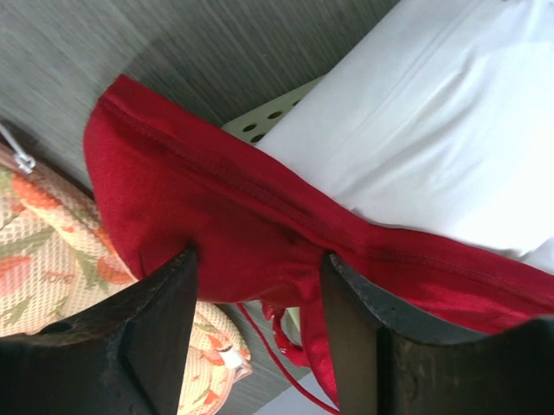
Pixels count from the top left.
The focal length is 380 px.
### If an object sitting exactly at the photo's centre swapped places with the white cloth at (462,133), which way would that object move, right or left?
right

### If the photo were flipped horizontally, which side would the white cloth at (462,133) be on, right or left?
left

